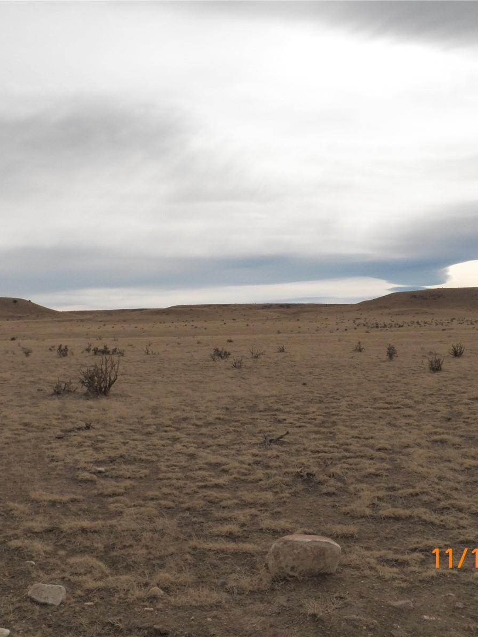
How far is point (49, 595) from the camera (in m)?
3.833
